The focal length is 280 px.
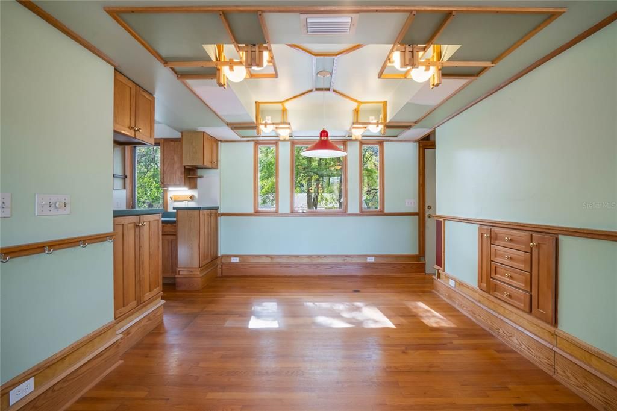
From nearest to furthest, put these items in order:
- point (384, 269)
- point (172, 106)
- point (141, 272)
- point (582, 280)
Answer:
point (582, 280)
point (141, 272)
point (172, 106)
point (384, 269)

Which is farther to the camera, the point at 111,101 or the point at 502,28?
the point at 111,101

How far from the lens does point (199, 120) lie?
11.9 feet

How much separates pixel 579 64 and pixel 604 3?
1.34ft

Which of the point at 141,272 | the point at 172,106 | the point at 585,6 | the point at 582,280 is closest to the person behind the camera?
the point at 585,6

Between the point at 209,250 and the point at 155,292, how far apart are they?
5.19 feet

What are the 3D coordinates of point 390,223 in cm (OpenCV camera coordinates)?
(144, 32, 485)

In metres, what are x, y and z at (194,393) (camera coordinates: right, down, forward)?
(-0.75, 1.24, 1.81)

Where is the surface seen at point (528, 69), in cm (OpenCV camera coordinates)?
(179, -110, 224)

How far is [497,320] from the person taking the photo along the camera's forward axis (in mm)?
2607

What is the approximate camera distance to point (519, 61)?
2135 millimetres

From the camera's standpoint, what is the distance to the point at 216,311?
10.4 ft

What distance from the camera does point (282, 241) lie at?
4848 millimetres

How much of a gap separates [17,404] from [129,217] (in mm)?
1381

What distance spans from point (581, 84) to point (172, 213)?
5.26 m

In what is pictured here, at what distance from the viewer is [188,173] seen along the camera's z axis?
4.69 m

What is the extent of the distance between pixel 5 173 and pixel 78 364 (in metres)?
1.27

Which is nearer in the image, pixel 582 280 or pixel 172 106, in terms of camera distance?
pixel 582 280

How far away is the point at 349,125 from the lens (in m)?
4.35

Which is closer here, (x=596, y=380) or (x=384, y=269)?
(x=596, y=380)

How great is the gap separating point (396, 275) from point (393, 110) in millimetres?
2718

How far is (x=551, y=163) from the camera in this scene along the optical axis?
82.5 inches

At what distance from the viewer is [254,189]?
4848mm
